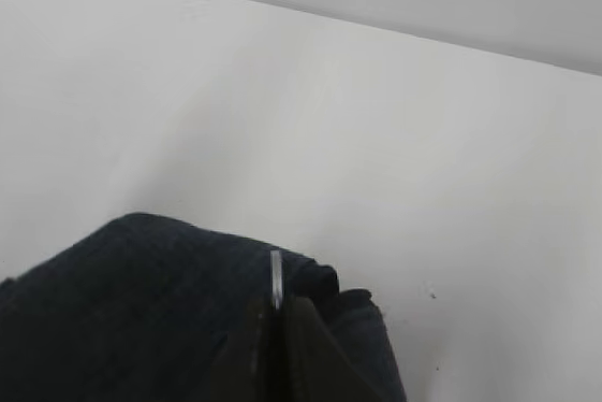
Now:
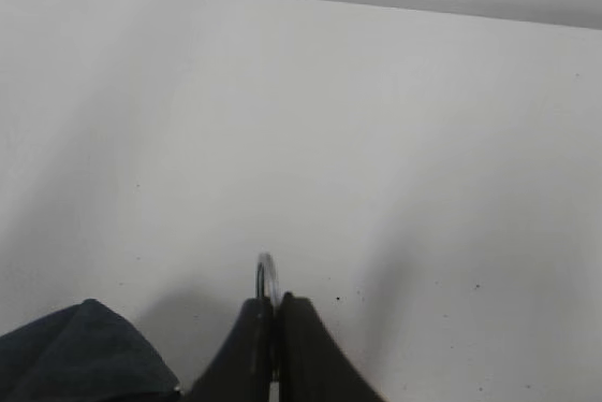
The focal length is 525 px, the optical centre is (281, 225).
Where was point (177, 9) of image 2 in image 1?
[297, 37]
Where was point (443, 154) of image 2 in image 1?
[541, 187]
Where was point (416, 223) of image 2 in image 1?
[515, 243]
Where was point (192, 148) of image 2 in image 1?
[308, 158]
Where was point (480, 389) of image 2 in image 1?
[571, 390]
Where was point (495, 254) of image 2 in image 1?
[587, 277]
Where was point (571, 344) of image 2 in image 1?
out of view
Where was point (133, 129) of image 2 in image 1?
[254, 135]
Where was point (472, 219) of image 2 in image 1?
[567, 245]
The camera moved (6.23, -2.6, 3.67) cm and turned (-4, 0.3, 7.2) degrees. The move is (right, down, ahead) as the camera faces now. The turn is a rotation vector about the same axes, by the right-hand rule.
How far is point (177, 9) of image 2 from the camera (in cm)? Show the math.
In image 1: (297, 37)
Lens distortion: small
With the camera's turn undone = (297, 37) rotated by (4, -0.3, -7.2) degrees = (268, -6)
Parallax in x = 268 − 177 = 91 px
Pixels from centre = 268 − 281 = -13 px
Depth = (focal length × move right − pixels from centre × move ahead) ÷ parallax = (525 × 6.23 − (-13) × 3.67) ÷ 91 = (3270.75 − (-47.71)) ÷ 91 = 3318.46 ÷ 91 = 36.5 cm
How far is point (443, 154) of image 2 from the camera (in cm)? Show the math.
In image 1: (541, 187)
Lens distortion: small
With the camera's turn undone = (541, 187) rotated by (4, -0.3, -7.2) degrees = (531, 118)
Parallax in x = 531 − 443 = 88 px
Pixels from centre = 531 − 281 = 250 px
Depth = (focal length × move right − pixels from centre × move ahead) ÷ parallax = (525 × 6.23 − 250 × 3.67) ÷ 88 = (3270.75 − 917.5) ÷ 88 = 2353.25 ÷ 88 = 26.7 cm
